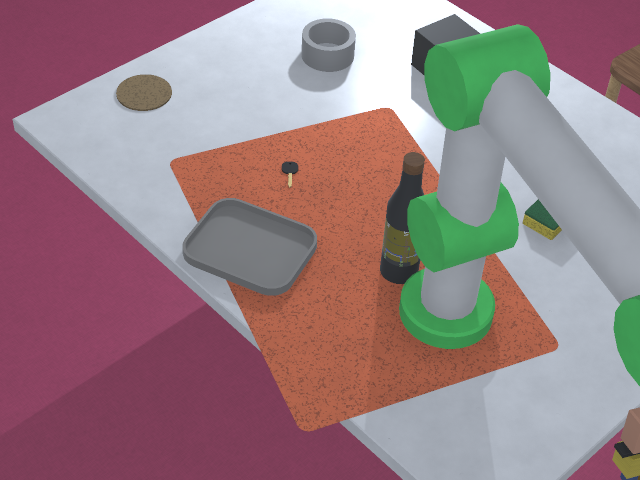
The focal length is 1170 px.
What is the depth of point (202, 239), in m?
1.84
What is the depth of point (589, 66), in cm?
335.5
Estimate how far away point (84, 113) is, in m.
2.04
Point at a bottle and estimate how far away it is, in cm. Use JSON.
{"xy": [397, 229], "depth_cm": 171.7}
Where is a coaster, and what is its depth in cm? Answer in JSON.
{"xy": [144, 92], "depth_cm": 208.3}
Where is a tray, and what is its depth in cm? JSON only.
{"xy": [250, 246], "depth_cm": 183.5}
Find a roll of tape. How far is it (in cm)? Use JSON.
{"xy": [328, 54], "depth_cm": 212.4}
